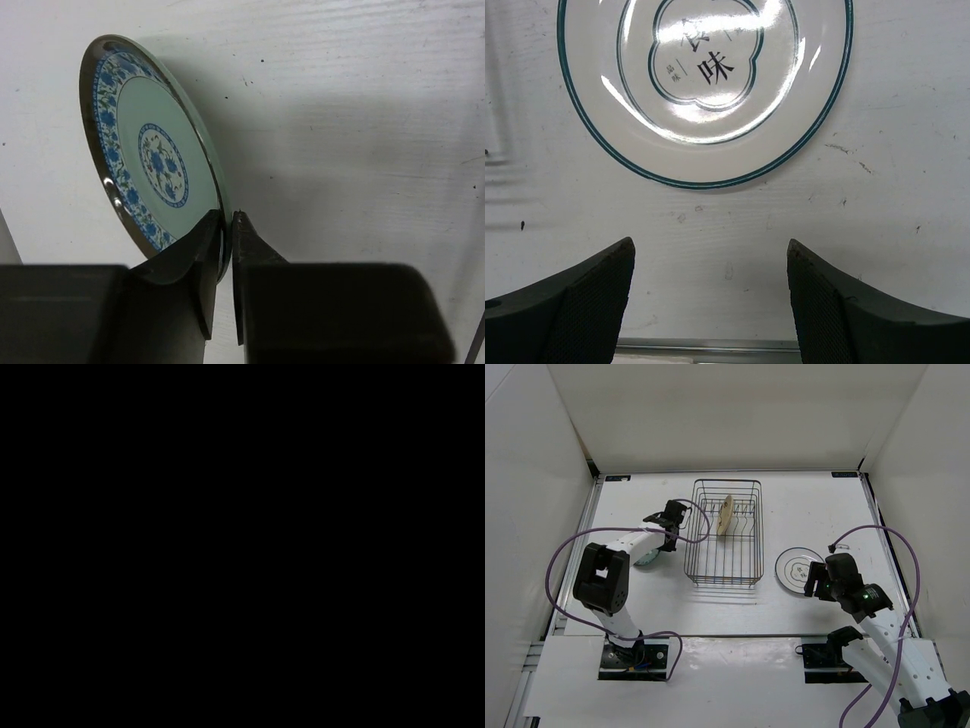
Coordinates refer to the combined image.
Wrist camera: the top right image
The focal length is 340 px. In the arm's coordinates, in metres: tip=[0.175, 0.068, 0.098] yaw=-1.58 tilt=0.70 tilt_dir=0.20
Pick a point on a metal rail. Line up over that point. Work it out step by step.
Metal rail: at (749, 346)
Spot straight below the gripper: (736, 208)
Offset right in the image ≈ 0.012 m
Offset up in the image ≈ -0.110 m
Image right, in the arm's axes = (cos(yaw), sin(yaw)) = (cos(-1.58), sin(-1.58)) = (-0.009, -1.000)
Image up, in the arm's axes = (-sin(yaw), cos(yaw)) = (1.000, -0.009)
Move = offset right × image right + offset up × image up = 0.012 × (-0.009, -1.000) + (-0.110) × (1.000, -0.009) = (-0.110, -0.011) m
Target = tip + move = (0.175, 0.068) + (-0.110, -0.011) = (0.065, 0.057) m
Length of the move = √((-0.110)² + (-0.011)²) = 0.111 m
Lined up before the move (within 0.02 m)? 0.111 ≥ 0.02, so no
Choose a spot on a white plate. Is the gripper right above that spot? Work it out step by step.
White plate: at (705, 85)
Spot straight below the gripper: (736, 208)
Offset right in the image ≈ -0.021 m
Offset up in the image ≈ 0.081 m
Image right, in the arm's axes = (cos(yaw), sin(yaw)) = (cos(-1.58), sin(-1.58)) = (-0.009, -1.000)
Image up, in the arm's axes = (-sin(yaw), cos(yaw)) = (1.000, -0.009)
Move = offset right × image right + offset up × image up = -0.021 × (-0.009, -1.000) + 0.081 × (1.000, -0.009) = (0.081, 0.020) m
Target = tip + move = (0.175, 0.068) + (0.081, 0.020) = (0.256, 0.088) m
Length of the move = √(0.081² + 0.020²) = 0.083 m
Lined up (within 0.02 m)? 0.083 ≥ 0.02, so no
